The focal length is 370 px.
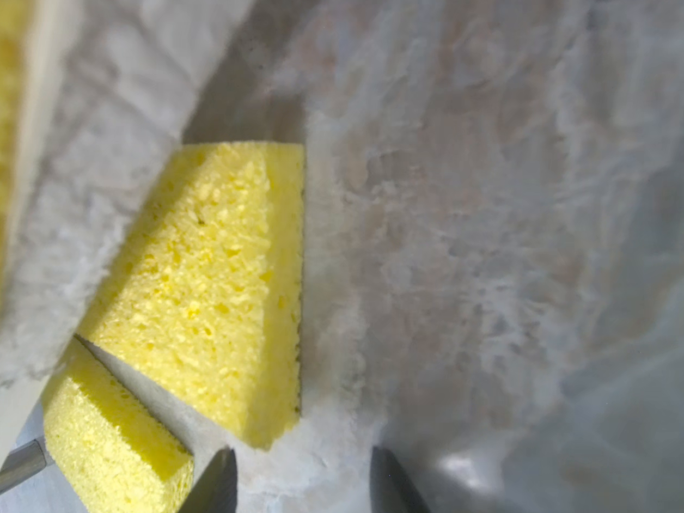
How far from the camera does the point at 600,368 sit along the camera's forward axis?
0.232ft

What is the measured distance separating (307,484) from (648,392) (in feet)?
0.30

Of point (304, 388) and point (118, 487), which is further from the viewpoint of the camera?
point (118, 487)

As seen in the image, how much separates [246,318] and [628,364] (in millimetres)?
79

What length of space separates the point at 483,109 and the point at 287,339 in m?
0.07

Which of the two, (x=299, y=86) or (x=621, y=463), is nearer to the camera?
(x=621, y=463)

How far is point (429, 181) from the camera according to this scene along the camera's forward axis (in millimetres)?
81

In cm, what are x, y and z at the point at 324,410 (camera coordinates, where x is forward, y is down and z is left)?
(10.7, 4.2, 0.6)

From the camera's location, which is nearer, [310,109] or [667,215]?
[667,215]

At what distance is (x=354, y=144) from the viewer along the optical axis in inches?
3.48

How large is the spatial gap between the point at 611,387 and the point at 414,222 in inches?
1.80

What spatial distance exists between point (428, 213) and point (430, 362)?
32 mm

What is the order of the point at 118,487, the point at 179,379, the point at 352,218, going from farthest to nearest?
the point at 118,487
the point at 179,379
the point at 352,218

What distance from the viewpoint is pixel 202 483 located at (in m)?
0.08

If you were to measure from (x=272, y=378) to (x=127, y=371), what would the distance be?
11.3 centimetres

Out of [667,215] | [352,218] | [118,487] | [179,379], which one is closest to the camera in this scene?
[667,215]

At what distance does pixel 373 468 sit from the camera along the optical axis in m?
0.10

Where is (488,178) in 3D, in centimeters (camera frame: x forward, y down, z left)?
(7.5, -1.4, -2.8)

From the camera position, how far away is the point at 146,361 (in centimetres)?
12.3

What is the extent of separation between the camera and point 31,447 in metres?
0.27

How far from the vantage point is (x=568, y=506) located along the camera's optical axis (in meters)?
0.08

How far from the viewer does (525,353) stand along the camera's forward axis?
77 millimetres

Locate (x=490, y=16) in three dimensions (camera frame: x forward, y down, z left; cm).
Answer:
(7.1, -4.1, -2.7)
